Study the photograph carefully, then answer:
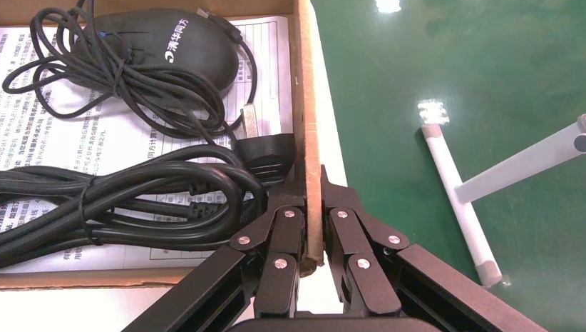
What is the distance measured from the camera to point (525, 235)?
2.811 feet

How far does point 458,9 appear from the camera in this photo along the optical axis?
1.202 m

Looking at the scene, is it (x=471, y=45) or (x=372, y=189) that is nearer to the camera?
(x=372, y=189)

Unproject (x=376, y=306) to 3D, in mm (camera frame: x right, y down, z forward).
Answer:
(20, 33, 72)

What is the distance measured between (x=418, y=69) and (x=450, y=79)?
0.119 metres

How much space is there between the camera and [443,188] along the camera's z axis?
2.992 ft

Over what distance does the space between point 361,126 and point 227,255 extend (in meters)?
0.912

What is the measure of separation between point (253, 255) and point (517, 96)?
1294mm

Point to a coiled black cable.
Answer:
(118,203)

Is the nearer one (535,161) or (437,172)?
(535,161)

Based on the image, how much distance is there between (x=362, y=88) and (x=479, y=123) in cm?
40.3

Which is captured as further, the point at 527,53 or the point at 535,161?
the point at 527,53

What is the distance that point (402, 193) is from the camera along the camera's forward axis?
89.3 centimetres

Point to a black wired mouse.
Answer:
(168, 46)

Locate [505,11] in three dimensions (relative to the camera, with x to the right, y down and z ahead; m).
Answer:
(0.848, -0.617, 1.233)

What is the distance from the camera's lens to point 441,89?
1050 mm

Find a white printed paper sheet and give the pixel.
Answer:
(53,131)

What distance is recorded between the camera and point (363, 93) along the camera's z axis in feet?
3.310

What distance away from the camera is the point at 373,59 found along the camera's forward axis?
1.063m

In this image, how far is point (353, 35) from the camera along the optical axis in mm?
1093
